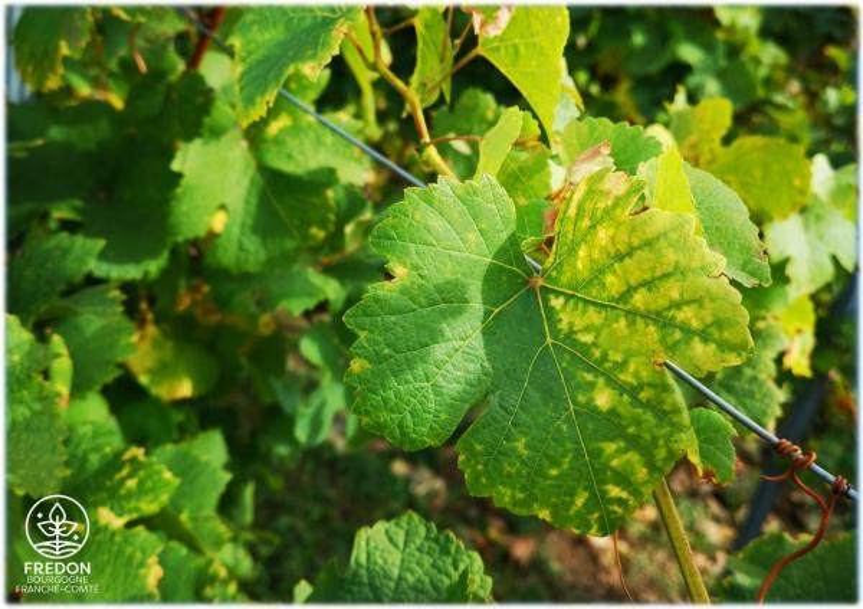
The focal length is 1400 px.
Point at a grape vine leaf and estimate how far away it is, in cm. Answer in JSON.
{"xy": [542, 344], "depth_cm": 46.8}
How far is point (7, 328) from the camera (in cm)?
62.6
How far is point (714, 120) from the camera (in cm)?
68.1
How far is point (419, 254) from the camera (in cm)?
46.5
